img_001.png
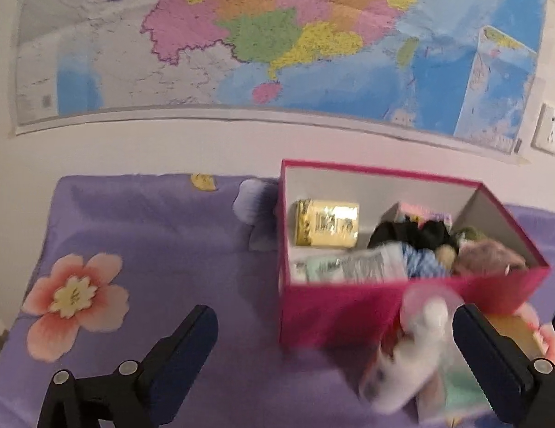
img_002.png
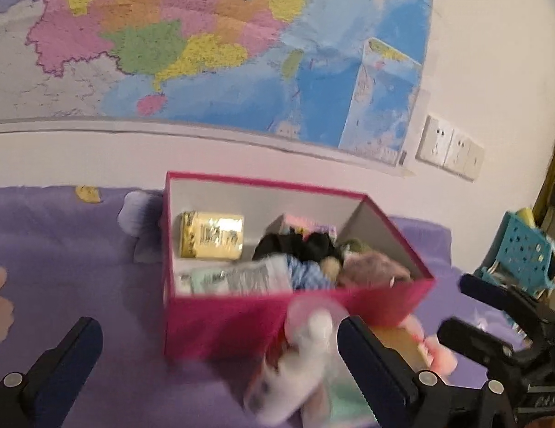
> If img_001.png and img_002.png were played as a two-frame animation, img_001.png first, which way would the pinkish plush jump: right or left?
left
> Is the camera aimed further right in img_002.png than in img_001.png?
yes
